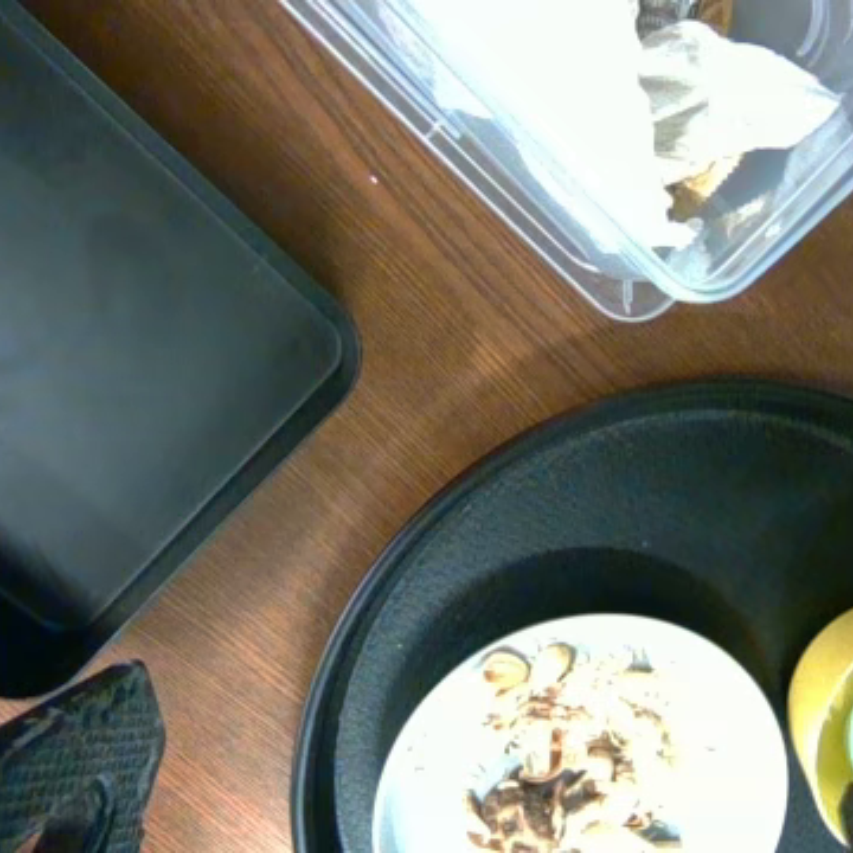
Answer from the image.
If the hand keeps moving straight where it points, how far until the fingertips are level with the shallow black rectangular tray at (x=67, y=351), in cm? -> 20.3 cm.
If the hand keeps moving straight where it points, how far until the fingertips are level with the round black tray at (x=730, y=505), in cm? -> 22.7 cm.
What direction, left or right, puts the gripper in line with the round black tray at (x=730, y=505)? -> Right.
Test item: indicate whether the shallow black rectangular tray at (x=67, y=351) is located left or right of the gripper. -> Left.
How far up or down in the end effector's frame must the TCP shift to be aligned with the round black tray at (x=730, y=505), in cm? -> 11.2 cm down.
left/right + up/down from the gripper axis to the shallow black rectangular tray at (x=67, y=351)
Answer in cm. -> 18.1 cm to the left and 3.0 cm down.
